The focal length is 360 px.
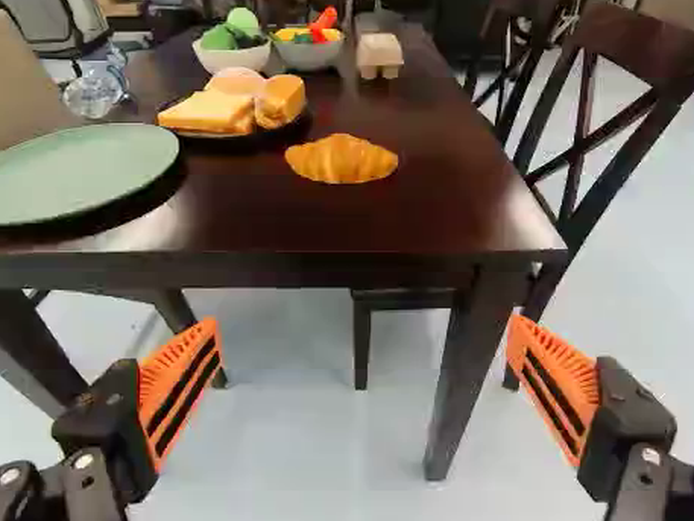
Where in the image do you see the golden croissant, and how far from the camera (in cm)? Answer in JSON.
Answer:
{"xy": [342, 160], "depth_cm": 43.3}

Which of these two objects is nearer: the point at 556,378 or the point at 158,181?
the point at 556,378

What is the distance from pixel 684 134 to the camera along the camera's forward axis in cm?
212.9

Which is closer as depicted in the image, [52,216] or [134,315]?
[52,216]

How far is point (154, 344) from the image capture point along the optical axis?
1.127m

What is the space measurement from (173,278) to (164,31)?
2.867 metres

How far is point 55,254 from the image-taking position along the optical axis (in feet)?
1.224

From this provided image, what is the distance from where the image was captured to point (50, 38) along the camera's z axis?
2497 mm

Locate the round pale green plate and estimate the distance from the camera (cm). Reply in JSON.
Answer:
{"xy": [69, 176], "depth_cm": 47.1}

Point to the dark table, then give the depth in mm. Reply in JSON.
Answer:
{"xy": [365, 225], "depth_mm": 387}

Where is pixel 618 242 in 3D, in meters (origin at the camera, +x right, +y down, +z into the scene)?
(1.096, -0.071, 1.413)

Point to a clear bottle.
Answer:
[96,87]

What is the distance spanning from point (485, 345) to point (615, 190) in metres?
0.341

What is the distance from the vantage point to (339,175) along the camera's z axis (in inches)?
17.32

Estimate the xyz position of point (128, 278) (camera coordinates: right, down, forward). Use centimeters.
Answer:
(-22.9, 1.9, 39.3)

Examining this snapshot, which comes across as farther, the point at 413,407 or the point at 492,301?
the point at 413,407

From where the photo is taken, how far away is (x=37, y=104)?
872mm

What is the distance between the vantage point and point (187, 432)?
0.941m

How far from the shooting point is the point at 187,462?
88.8cm

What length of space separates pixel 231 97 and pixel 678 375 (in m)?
1.329

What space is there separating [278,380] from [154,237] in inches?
29.02

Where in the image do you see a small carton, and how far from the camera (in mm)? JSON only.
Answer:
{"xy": [380, 55], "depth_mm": 729}
